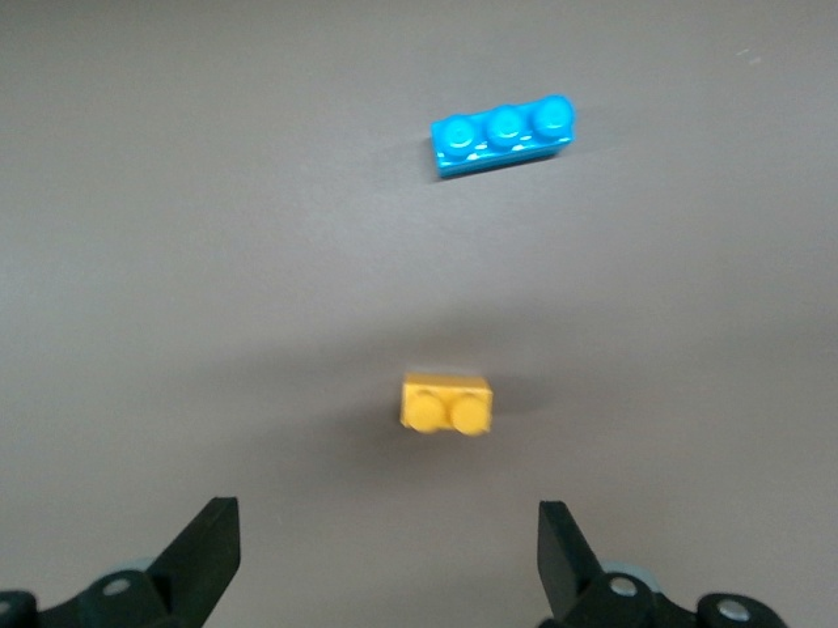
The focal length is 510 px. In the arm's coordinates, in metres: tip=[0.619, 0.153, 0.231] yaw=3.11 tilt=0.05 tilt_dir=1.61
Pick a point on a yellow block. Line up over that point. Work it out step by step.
Yellow block: at (437, 402)
Spot straight below the gripper: (409, 357)
Error right in the picture ≈ 0.022 m
Error up in the picture ≈ -0.022 m
Picture right, in the arm's axes = (cos(yaw), sin(yaw)) = (cos(3.11), sin(3.11)) = (-1.000, 0.032)
Picture up, in the arm's axes = (-sin(yaw), cos(yaw)) = (-0.032, -1.000)
Move = error right × picture right + error up × picture up = 0.022 × (-1.000, 0.032) + (-0.022) × (-0.032, -1.000) = (-0.021, 0.023) m
New position = tip + move = (0.619, 0.153) + (-0.021, 0.023) = (0.598, 0.176) m
Distance to move = √((-0.021)² + 0.023²) = 0.031 m
Already lined up (within 0.02 m)? 0.031 ≥ 0.02, so no
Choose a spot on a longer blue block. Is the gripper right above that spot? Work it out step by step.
Longer blue block: at (511, 134)
Spot straight below the gripper: (409, 357)
Error right in the picture ≈ 0.072 m
Error up in the picture ≈ 0.156 m
Picture right, in the arm's axes = (cos(yaw), sin(yaw)) = (cos(3.11), sin(3.11)) = (-1.000, 0.032)
Picture up, in the arm's axes = (-sin(yaw), cos(yaw)) = (-0.032, -1.000)
Move = error right × picture right + error up × picture up = 0.072 × (-1.000, 0.032) + 0.156 × (-0.032, -1.000) = (-0.077, -0.154) m
New position = tip + move = (0.619, 0.153) + (-0.077, -0.154) = (0.542, -0.001) m
Distance to move = √((-0.077)² + (-0.154)²) = 0.172 m
Lined up (within 0.02 m)? 0.172 ≥ 0.02, so no
